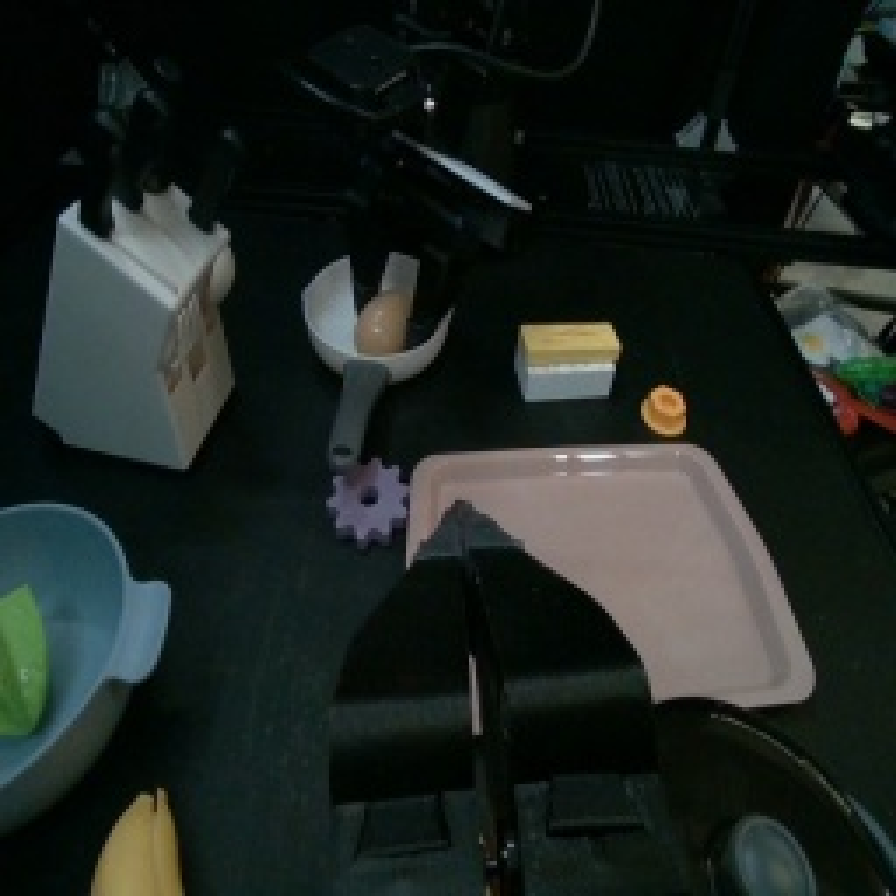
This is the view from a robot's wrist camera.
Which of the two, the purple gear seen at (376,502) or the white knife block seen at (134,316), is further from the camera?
My answer is the purple gear.
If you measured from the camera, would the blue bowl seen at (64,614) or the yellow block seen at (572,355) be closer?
That's the blue bowl.
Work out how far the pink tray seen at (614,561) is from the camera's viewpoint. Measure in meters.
That's 0.333 m.
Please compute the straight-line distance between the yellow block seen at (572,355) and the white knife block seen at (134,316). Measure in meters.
Close to 0.281 m.
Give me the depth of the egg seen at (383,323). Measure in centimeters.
Somewhere near 38.6 cm.
